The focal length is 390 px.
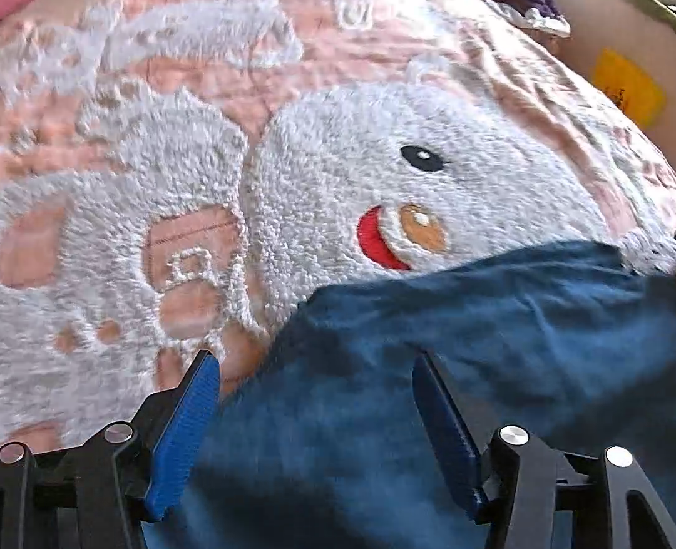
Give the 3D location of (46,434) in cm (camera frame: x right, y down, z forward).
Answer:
(-11.7, 6.7, 11.4)

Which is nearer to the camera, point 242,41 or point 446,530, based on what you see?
point 446,530

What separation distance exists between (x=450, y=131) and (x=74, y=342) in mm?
270

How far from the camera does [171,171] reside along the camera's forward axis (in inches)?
7.58

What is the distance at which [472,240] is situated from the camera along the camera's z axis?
204mm

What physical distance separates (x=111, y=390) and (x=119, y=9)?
41.0cm

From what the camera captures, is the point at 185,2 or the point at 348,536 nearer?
the point at 348,536

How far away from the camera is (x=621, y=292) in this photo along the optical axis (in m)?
0.183

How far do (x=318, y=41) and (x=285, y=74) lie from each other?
0.252 feet

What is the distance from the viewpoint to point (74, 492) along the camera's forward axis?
59mm

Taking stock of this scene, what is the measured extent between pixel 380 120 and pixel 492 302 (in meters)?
0.152

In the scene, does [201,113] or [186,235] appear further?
[201,113]

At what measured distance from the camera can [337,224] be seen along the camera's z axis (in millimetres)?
195

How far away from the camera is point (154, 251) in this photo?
0.548ft

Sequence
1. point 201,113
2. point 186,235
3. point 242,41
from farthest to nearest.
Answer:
1. point 242,41
2. point 201,113
3. point 186,235

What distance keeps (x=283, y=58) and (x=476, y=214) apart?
197 mm

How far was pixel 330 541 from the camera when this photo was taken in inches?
4.21

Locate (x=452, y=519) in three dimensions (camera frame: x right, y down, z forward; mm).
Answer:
(44, 92, 120)

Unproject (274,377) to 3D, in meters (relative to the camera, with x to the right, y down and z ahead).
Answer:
(-0.022, 0.036, 0.131)

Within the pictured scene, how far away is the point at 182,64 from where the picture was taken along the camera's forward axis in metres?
0.251

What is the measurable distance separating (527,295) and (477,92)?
0.733 feet

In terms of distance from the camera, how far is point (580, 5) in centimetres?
108.8

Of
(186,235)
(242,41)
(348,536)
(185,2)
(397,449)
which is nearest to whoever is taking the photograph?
(348,536)
